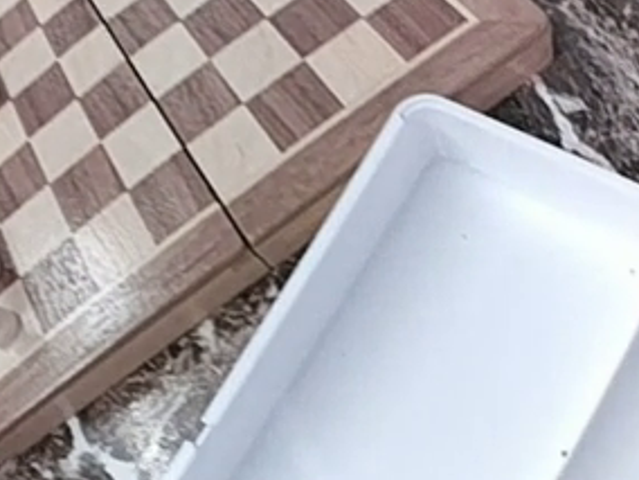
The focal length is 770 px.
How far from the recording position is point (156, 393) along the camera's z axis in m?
0.295

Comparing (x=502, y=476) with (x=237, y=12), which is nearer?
(x=502, y=476)

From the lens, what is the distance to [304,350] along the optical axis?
10.79 inches

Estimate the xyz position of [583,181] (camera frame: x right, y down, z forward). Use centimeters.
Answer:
(8.5, -1.9, 23.9)

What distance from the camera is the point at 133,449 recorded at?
289 mm

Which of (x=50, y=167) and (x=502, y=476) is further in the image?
(x=50, y=167)

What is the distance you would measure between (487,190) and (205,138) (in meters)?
0.111

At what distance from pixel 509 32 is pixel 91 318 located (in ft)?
0.636

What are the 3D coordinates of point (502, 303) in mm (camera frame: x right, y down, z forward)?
(64, 22, 265)

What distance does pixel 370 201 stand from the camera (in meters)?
0.263

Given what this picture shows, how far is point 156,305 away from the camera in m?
0.280

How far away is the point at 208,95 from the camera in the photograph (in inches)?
12.19

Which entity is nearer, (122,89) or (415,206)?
(415,206)

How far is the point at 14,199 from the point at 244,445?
0.152 meters

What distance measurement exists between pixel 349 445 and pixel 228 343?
0.064m

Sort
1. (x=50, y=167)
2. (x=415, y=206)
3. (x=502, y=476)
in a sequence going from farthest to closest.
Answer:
(x=50, y=167) → (x=415, y=206) → (x=502, y=476)

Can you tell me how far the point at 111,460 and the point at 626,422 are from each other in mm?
194

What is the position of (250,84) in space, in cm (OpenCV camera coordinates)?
(-2.8, -6.2, 30.5)

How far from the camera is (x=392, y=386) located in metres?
0.265

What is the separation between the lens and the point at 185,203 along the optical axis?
11.53 inches

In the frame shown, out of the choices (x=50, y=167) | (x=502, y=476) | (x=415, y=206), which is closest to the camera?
(x=502, y=476)

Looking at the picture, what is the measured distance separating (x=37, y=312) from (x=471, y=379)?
0.562 ft

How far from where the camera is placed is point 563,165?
238 millimetres
